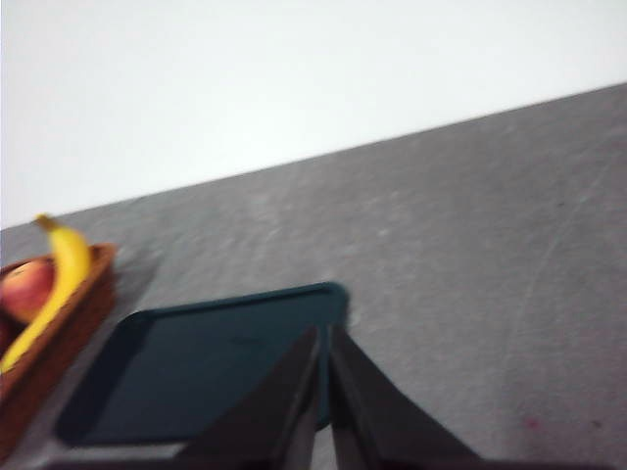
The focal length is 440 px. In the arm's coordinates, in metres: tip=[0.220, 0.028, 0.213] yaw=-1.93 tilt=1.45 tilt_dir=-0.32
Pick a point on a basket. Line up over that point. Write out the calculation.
Basket: at (29, 382)
Where the gripper would land: below the picture
Error right in the picture ≈ -0.342 m
Error up in the picture ≈ 0.210 m
Picture right, in the arm's axes = (cos(yaw), sin(yaw)) = (cos(-1.93), sin(-1.93)) = (-0.352, -0.936)
Picture up, in the arm's axes = (-sin(yaw), cos(yaw)) = (0.936, -0.352)
Move = error right * picture right + error up * picture up = -0.342 * (-0.352, -0.936) + 0.210 * (0.936, -0.352) = (0.317, 0.246) m
Goal = tip + move = (0.220, 0.028) + (0.317, 0.246) = (0.537, 0.274) m
Length of the move = sqrt(0.317^2 + 0.246^2) = 0.401 m
Lined up before the move (within 0.02 m)? 0.401 >= 0.02, so no
